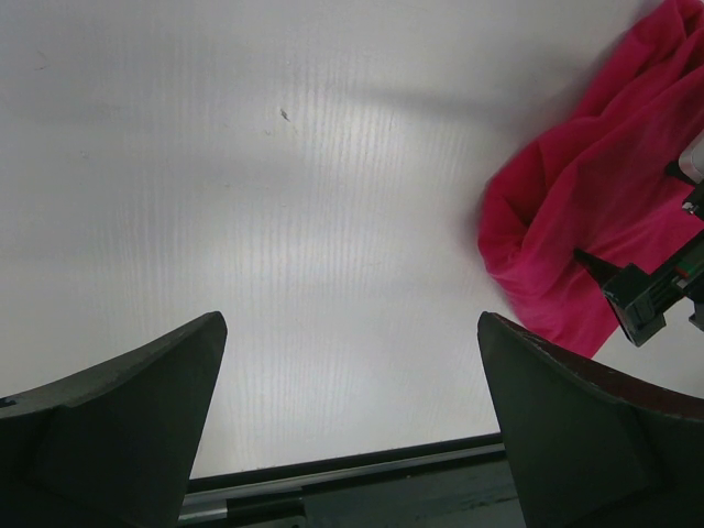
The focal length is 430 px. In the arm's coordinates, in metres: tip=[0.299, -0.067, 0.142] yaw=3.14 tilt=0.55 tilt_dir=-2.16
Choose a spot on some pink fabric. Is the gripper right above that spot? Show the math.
Pink fabric: at (587, 187)
Where the gripper would land: (271, 216)
Error right in the image ≈ 0.207 m
Error up in the image ≈ 0.010 m
Image right, in the arm's axes = (cos(yaw), sin(yaw)) = (cos(3.14), sin(3.14)) = (-1.000, 0.002)
Image up, in the arm's axes = (-sin(yaw), cos(yaw)) = (-0.002, -1.000)
Move = error right · image right + error up · image up = 0.207 · (-1.000, 0.002) + 0.010 · (-0.002, -1.000) = (-0.207, -0.010) m
New position = tip + move = (0.299, -0.067) + (-0.207, -0.010) = (0.092, -0.077) m
Length of the move = √((-0.207)² + (-0.010)²) = 0.207 m
Lined up (within 0.02 m)? 0.207 ≥ 0.02, so no
